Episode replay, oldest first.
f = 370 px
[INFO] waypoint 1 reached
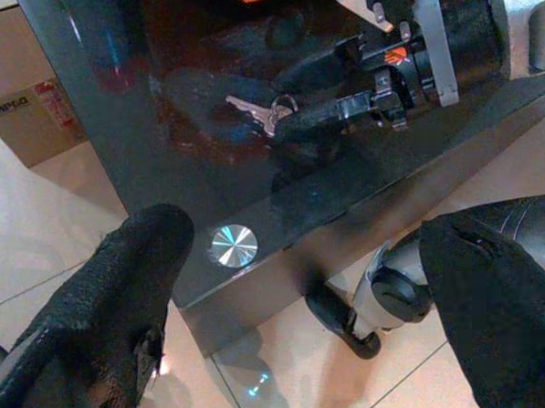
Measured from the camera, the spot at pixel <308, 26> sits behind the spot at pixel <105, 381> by 26 centimetres.
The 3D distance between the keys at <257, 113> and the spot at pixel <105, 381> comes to 24 centimetres.
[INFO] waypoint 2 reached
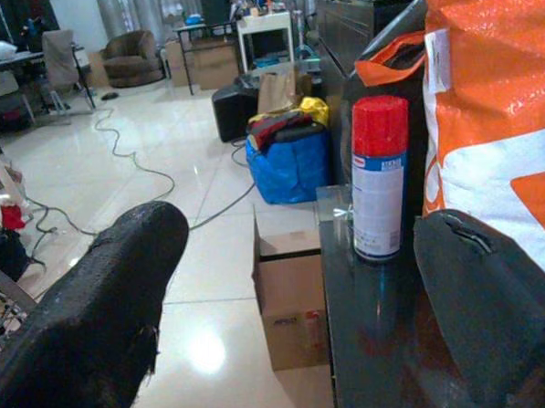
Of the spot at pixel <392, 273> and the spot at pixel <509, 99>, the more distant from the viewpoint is the spot at pixel <392, 273>.
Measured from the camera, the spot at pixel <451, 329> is 8 centimetres away.
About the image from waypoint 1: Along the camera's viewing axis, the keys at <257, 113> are 28 centimetres out.
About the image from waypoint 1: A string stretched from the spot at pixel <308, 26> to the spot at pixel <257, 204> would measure 17 centimetres.
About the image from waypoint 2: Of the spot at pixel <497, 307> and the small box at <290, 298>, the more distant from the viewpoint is the small box at <290, 298>.
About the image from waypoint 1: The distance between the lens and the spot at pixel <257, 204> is 26 centimetres.
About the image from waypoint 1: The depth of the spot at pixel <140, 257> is 7 centimetres.
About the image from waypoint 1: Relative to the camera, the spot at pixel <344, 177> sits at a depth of 27 centimetres.
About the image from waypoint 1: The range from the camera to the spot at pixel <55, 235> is 75 centimetres.
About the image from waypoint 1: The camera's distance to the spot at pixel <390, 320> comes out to 49 centimetres.
